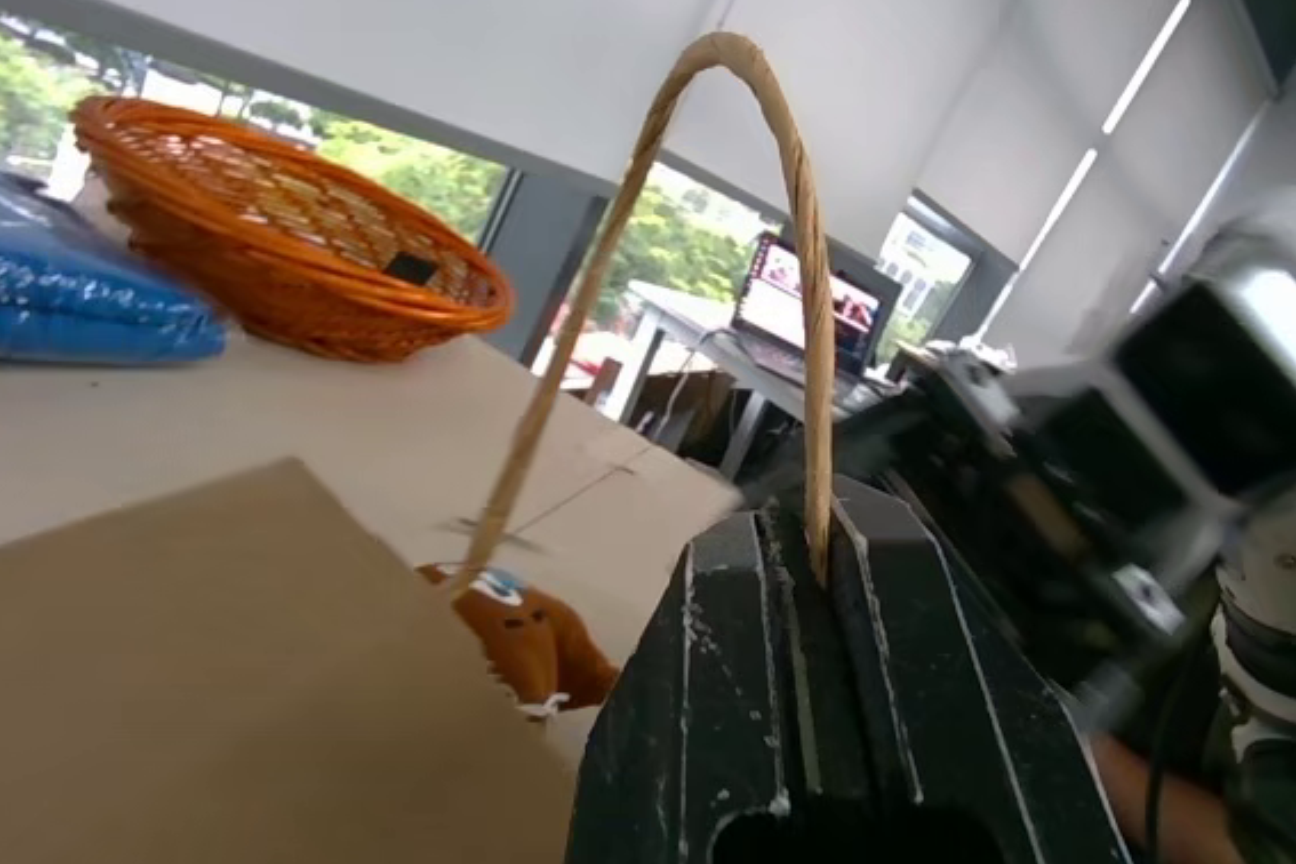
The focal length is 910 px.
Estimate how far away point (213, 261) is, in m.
0.490
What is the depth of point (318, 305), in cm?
50.9
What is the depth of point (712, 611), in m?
0.068
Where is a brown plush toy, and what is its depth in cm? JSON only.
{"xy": [540, 652], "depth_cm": 32.2}
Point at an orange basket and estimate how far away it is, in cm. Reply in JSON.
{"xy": [298, 266], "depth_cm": 47.9}
